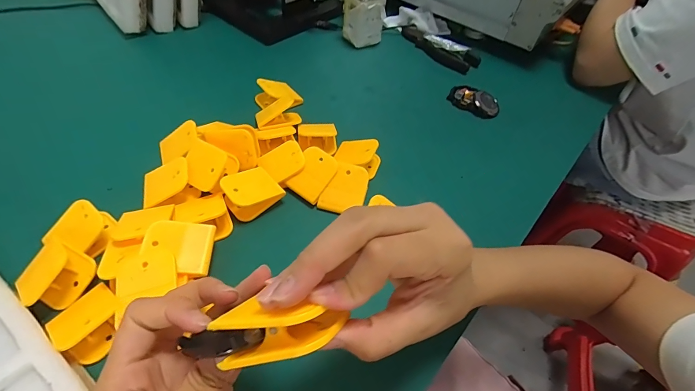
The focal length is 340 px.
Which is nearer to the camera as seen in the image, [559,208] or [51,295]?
[51,295]

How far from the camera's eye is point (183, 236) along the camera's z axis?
0.985 ft

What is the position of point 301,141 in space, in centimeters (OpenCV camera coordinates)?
(-5.8, -6.8, 42.7)

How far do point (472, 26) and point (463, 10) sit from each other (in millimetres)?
33

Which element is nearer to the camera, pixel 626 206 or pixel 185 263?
pixel 185 263

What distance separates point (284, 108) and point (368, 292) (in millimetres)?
334

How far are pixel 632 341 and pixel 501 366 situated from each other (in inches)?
34.46

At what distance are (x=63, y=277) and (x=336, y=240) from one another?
0.286 meters

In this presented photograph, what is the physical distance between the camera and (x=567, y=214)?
2.656ft

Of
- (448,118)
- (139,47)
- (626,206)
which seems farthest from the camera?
(626,206)

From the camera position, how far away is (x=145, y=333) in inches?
6.76

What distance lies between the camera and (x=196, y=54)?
597mm

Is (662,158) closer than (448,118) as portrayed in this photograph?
No

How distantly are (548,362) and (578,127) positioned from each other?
84.1 centimetres

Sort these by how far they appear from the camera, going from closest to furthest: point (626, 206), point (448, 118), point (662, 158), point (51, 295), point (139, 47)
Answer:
1. point (51, 295)
2. point (448, 118)
3. point (139, 47)
4. point (662, 158)
5. point (626, 206)

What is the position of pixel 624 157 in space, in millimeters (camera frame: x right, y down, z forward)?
(559, -77, 681)

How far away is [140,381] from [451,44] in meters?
0.617

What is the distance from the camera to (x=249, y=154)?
37.4 cm

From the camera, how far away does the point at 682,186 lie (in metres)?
0.666

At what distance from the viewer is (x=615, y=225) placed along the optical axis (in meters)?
0.779

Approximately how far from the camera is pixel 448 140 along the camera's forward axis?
52.2 cm

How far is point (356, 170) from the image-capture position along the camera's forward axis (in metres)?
0.371

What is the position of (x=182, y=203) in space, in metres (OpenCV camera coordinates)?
(-0.170, 0.009, 0.351)
